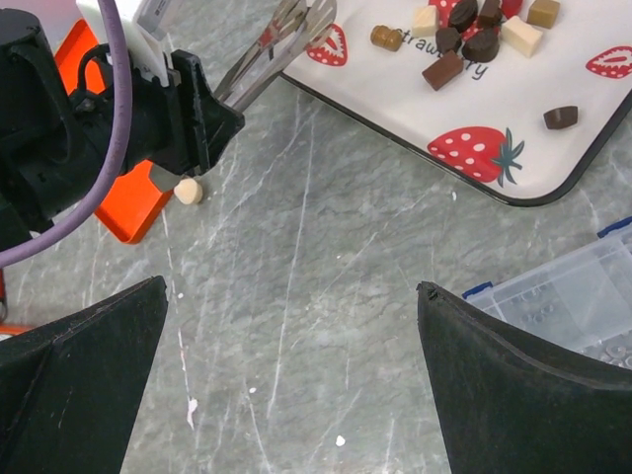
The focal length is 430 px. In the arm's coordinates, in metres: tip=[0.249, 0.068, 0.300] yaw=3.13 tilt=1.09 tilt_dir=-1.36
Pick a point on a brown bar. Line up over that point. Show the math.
Brown bar: pixel (448, 66)
Going straight down, the gripper lands at: (418, 303)
Offset right in the picture ~ 0.042 m
Offset up in the picture ~ 0.228 m
Picture right, in the arm's axes = (cos(yaw), sin(yaw)) = (cos(3.13), sin(3.13)) = (-1.000, 0.012)
Picture up, in the arm's axes = (-sin(yaw), cos(yaw)) = (-0.012, -1.000)
Move = offset right * picture right + offset up * picture up = 0.042 * (-1.000, 0.012) + 0.228 * (-0.012, -1.000) = (-0.045, -0.227) m
New position = tip + move = (0.249, 0.068) + (-0.045, -0.227) = (0.204, -0.159) m
Length of the move = sqrt((-0.045)**2 + (-0.227)**2) = 0.231 m
Lined up to begin with (within 0.02 m)? 0.231 >= 0.02, so no
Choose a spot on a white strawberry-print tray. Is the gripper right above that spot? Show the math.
White strawberry-print tray: pixel (472, 125)
Going straight down, the gripper lands at: (418, 303)
Offset right in the picture ~ 0.060 m
Offset up in the picture ~ 0.170 m
Picture right, in the arm's axes = (cos(yaw), sin(yaw)) = (cos(3.13), sin(3.13)) = (-1.000, 0.012)
Picture up, in the arm's axes = (-sin(yaw), cos(yaw)) = (-0.012, -1.000)
Move = offset right * picture right + offset up * picture up = 0.060 * (-1.000, 0.012) + 0.170 * (-0.012, -1.000) = (-0.062, -0.169) m
New position = tip + move = (0.249, 0.068) + (-0.062, -0.169) = (0.187, -0.101) m
Length of the move = sqrt((-0.062)**2 + (-0.169)**2) = 0.180 m
Lined up (within 0.02 m)? 0.180 >= 0.02, so no
